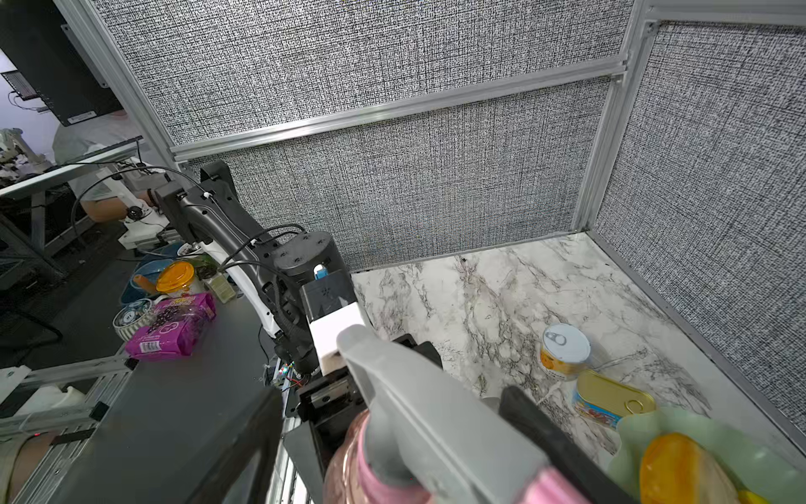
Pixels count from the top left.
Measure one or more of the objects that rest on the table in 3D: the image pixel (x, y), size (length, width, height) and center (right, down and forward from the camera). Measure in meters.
- round tin can: [565, 350]; [0.075, 0.067, 0.062]; [0.293, 0.175, 0.535] m

